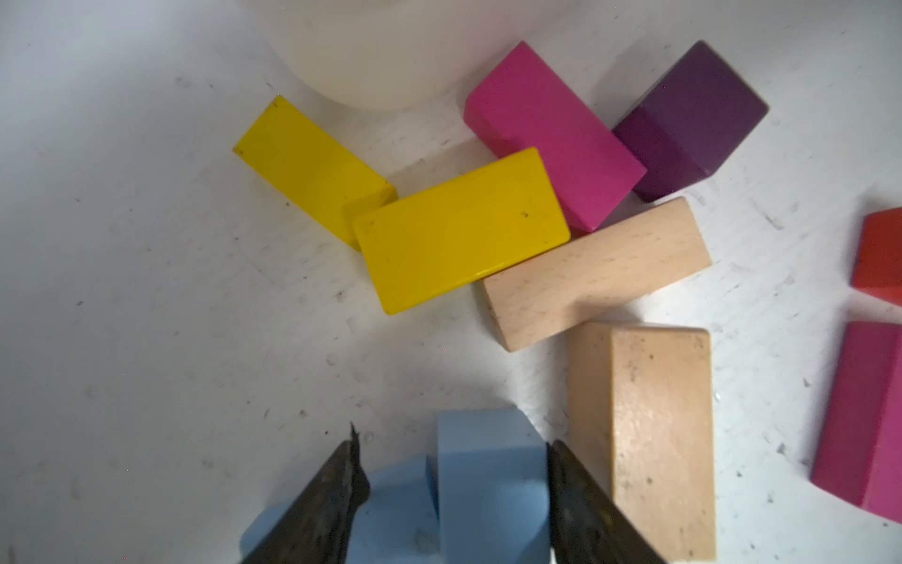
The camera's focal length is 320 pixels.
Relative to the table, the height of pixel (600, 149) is 16 millimeters.
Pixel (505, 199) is 28 millimeters above the table.
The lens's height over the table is 118 millimeters.
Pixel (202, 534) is 0 millimeters above the table.
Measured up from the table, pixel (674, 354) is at 30 millimeters.
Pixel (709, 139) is 29 millimeters above the table.
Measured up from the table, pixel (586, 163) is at 16 millimeters.
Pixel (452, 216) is 28 millimeters above the table.
